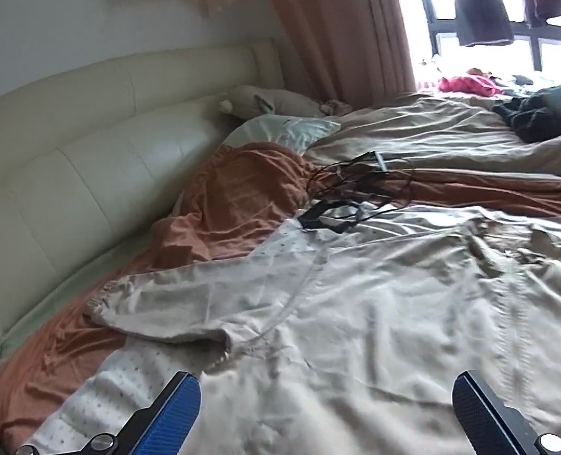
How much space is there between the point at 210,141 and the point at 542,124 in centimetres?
121.4

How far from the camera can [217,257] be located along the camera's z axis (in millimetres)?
703

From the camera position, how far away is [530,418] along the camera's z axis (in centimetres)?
18.7

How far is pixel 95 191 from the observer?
0.869 metres

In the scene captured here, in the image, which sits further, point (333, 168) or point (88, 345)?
point (333, 168)

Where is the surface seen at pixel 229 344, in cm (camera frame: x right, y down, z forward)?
(-6.7, 14.3, 38.0)

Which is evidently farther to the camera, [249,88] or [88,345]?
[249,88]

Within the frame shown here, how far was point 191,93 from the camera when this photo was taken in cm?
123.1

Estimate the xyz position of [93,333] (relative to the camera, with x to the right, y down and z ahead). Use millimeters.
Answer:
(-365, 179, 514)

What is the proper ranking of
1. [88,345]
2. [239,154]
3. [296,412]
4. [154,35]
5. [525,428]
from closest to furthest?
[525,428]
[296,412]
[88,345]
[239,154]
[154,35]

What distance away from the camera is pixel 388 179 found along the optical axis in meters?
0.819

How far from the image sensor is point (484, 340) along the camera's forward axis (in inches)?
11.72

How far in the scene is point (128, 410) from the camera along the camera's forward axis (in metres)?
0.333

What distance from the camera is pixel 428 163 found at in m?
0.807

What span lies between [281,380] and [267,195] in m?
0.620

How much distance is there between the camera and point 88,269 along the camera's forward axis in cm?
85.5

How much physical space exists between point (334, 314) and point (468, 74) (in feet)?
5.326

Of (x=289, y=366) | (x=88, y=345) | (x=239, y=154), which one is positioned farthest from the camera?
(x=239, y=154)

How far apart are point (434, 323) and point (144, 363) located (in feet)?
1.350

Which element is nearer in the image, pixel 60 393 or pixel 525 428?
pixel 525 428

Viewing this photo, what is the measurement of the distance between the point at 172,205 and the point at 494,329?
3.495ft

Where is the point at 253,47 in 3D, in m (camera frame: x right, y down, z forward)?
(-0.174, -0.993, 1.553)

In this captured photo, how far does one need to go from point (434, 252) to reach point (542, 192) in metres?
0.407
